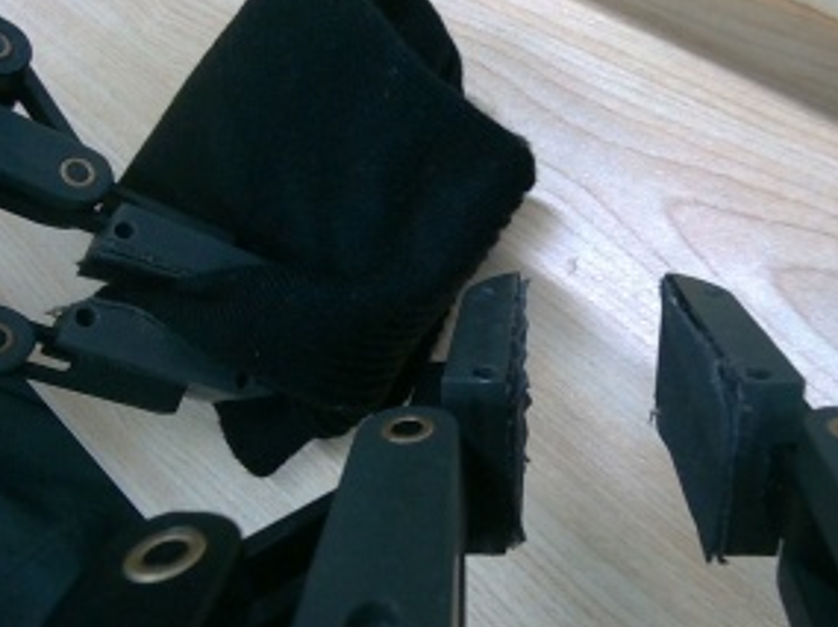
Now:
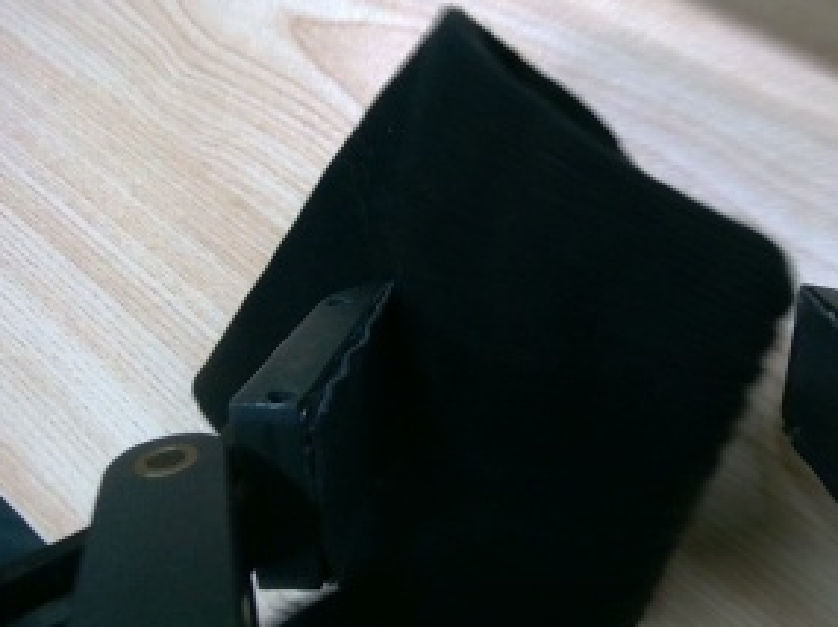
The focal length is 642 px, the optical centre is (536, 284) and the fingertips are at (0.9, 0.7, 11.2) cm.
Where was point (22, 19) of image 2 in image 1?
out of view
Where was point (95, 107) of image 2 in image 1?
[95, 37]
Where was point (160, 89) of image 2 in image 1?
[145, 26]
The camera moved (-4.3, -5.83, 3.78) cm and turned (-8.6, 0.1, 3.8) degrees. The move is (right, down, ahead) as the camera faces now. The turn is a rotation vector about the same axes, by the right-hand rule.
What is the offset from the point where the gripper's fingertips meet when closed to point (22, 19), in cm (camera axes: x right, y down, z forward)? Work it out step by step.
In image 1: out of view, so can't triangulate
Depth by eye: about 16.8 cm
Right of the camera: about -13.6 cm
Down from the camera: about -7.0 cm
From the fingertips = (right, down, depth) - fingertips = (-13.6, -7.0, 16.8) - (0.9, 0.7, 11.2) = (-14.5, -7.7, 5.6) cm
Between the fingers? no
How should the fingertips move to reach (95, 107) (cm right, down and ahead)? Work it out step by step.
In image 1: (95, 37)
Lens distortion: small
Corrected for the turn = (95, 37) rotated by (8.6, -0.1, -3.8) degrees = (43, -49)
Shift in y = -49 - 107 = -156 px
Pixels from centre = -49 - 284 = -333 px
Depth = (focal length * move down - pixels from centre * move ahead) / shift = (642 * (-5.83) - (-333) * 3.78) / (-156) = (-3742.86 - (-1258.74)) / (-156) = -2484.12 / (-156) = 15.9 cm
Right of the camera: about -11.1 cm
Down from the camera: about -4.4 cm
From the fingertips = (right, down, depth) - fingertips = (-11.1, -4.4, 15.9) - (0.9, 0.7, 11.2) = (-12.0, -5.1, 4.7) cm
Between the fingers? no
